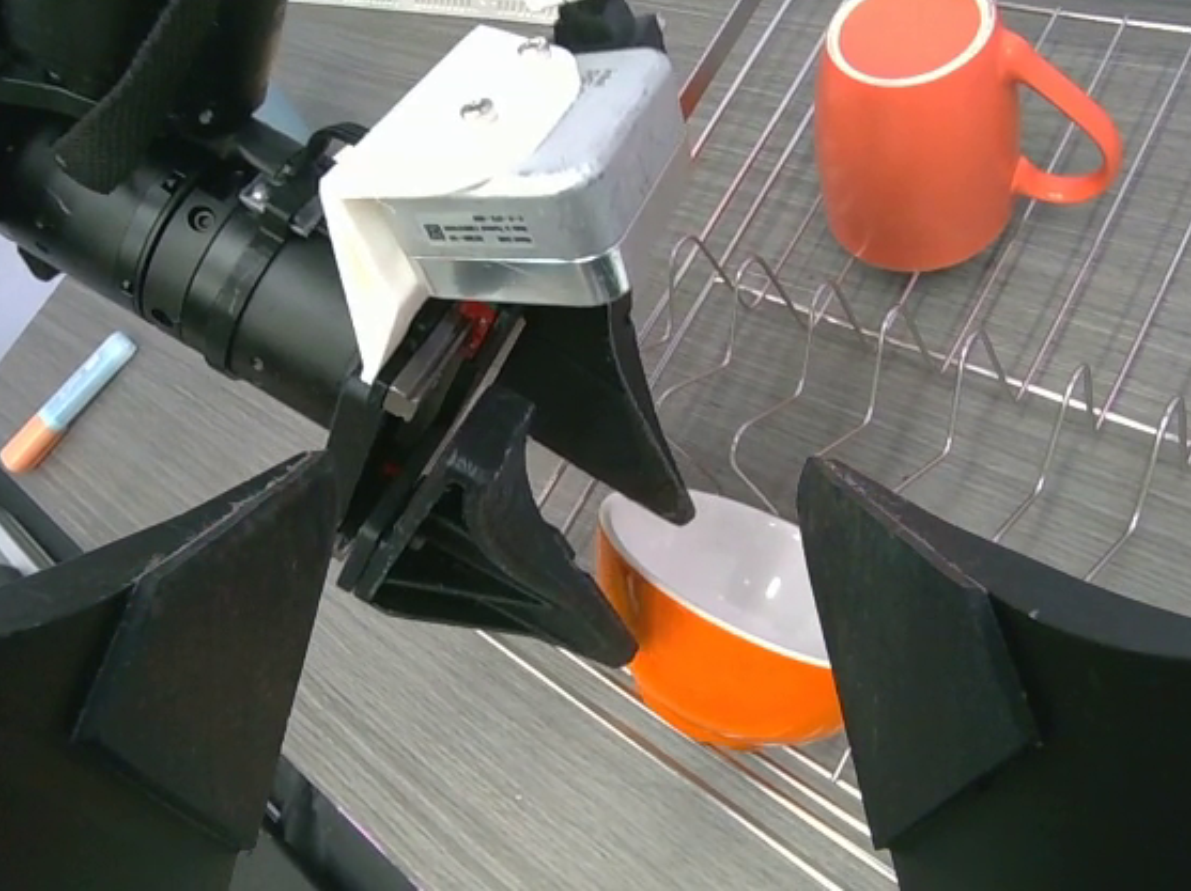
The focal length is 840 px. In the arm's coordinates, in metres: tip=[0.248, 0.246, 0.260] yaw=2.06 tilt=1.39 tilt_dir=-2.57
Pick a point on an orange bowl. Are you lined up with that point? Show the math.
Orange bowl: pixel (706, 654)
Going straight down, the gripper lands at: (718, 614)
Offset right in the picture ≈ -0.006 m
Offset up in the picture ≈ -0.009 m
Picture right, in the arm's axes = (cos(yaw), sin(yaw)) = (cos(2.06), sin(2.06)) = (-0.470, 0.883)
Picture up, in the arm's axes = (-sin(yaw), cos(yaw)) = (-0.883, -0.470)
Move = offset right × picture right + offset up × picture up = -0.006 × (-0.470, 0.883) + (-0.009) × (-0.883, -0.470) = (0.011, -0.001) m
Target = tip + move = (0.248, 0.246) + (0.011, -0.001) = (0.259, 0.245) m
Length of the move = √(0.011² + (-0.001)²) = 0.011 m
Lined up (within 0.02 m)? 0.011 < 0.02, so yes
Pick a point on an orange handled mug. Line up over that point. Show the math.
Orange handled mug: pixel (924, 169)
Going straight down, the gripper lands at: (718, 614)
Offset right in the picture ≈ 0.084 m
Offset up in the picture ≈ 0.165 m
Picture right, in the arm's axes = (cos(yaw), sin(yaw)) = (cos(2.06), sin(2.06)) = (-0.470, 0.883)
Picture up, in the arm's axes = (-sin(yaw), cos(yaw)) = (-0.883, -0.470)
Move = offset right × picture right + offset up × picture up = 0.084 × (-0.470, 0.883) + 0.165 × (-0.883, -0.470) = (-0.185, -0.003) m
Target = tip + move = (0.248, 0.246) + (-0.185, -0.003) = (0.063, 0.243) m
Length of the move = √((-0.185)² + (-0.003)²) = 0.185 m
Lined up to begin with (within 0.02 m)? 0.185 ≥ 0.02, so no
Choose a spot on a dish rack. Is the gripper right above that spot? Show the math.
Dish rack: pixel (1053, 394)
Going straight down, the gripper lands at: (718, 614)
Offset right in the picture ≈ 0.122 m
Offset up in the picture ≈ 0.108 m
Picture right, in the arm's axes = (cos(yaw), sin(yaw)) = (cos(2.06), sin(2.06)) = (-0.470, 0.883)
Picture up, in the arm's axes = (-sin(yaw), cos(yaw)) = (-0.883, -0.470)
Move = offset right × picture right + offset up × picture up = 0.122 × (-0.470, 0.883) + 0.108 × (-0.883, -0.470) = (-0.153, 0.057) m
Target = tip + move = (0.248, 0.246) + (-0.153, 0.057) = (0.095, 0.303) m
Length of the move = √((-0.153)² + 0.057²) = 0.163 m
Lined up (within 0.02 m)? 0.163 ≥ 0.02, so no
